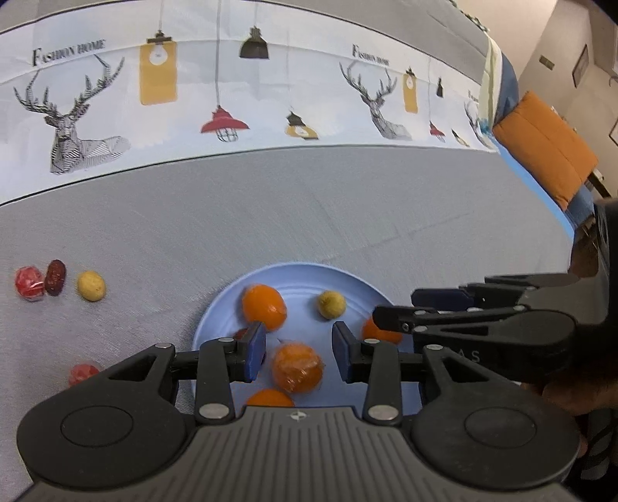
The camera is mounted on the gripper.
Question: The wrapped orange near (296, 367) is how far from the camera? Answer in a sentence.
Answer: From the viewpoint of this photo, the wrapped orange near (296, 367) is 19 cm away.

Question: The yellow fruit near (90, 285) is how far from the camera? Answer in a sentence.
Answer: From the viewpoint of this photo, the yellow fruit near (90, 285) is 20 cm away.

Question: would the wrapped orange near (296, 367) be more than 1.6 cm across
(Y/N)
Answer: Y

